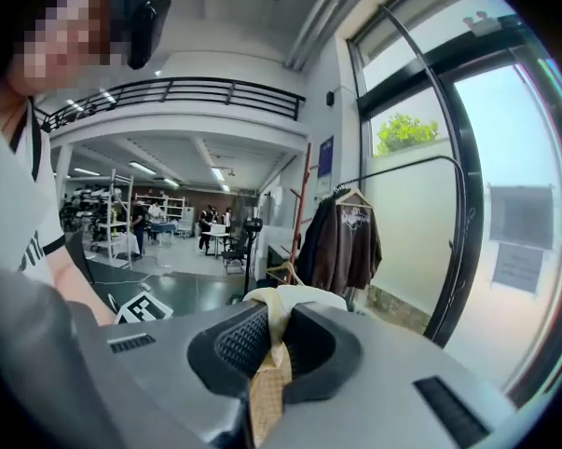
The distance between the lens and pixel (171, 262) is 283 cm.
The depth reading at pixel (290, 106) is 228 cm.
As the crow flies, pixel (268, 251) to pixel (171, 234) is 499 cm.
